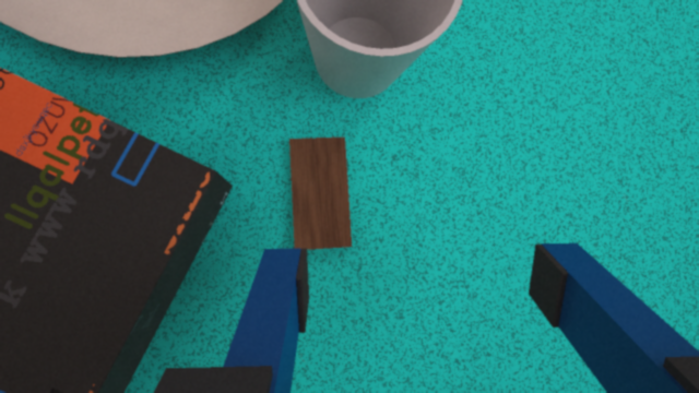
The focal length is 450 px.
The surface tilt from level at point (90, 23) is 28 deg.
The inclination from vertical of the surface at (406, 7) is 8 deg.
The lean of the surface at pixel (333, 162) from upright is 90 deg.
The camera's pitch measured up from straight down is 9 deg.
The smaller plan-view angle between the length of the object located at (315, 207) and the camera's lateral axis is 86 deg.
